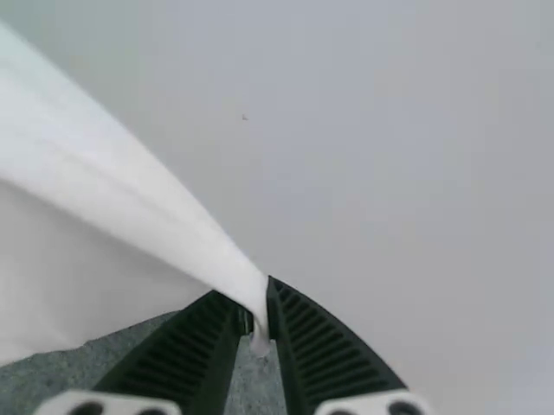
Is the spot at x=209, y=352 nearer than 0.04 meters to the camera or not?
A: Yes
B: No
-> B
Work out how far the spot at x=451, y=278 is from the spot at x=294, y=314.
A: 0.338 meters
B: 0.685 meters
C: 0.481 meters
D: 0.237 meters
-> D
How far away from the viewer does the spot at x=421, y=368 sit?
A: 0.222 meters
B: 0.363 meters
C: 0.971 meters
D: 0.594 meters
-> B
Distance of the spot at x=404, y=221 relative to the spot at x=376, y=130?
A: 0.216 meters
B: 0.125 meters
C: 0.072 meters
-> C
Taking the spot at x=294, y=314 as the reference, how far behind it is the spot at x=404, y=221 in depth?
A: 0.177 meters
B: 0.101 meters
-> A
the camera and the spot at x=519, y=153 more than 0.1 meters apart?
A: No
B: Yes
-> B
